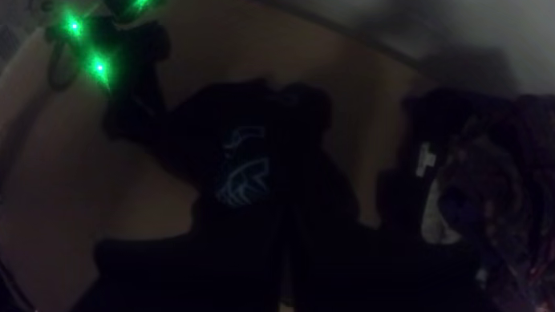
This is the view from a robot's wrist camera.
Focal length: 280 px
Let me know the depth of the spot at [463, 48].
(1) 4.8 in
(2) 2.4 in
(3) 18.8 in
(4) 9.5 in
3
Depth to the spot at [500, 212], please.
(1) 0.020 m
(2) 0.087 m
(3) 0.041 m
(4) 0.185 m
4
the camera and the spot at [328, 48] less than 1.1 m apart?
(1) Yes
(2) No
1
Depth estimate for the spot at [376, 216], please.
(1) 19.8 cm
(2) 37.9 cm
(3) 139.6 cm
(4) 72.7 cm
2
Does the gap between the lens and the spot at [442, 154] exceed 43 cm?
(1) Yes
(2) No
2
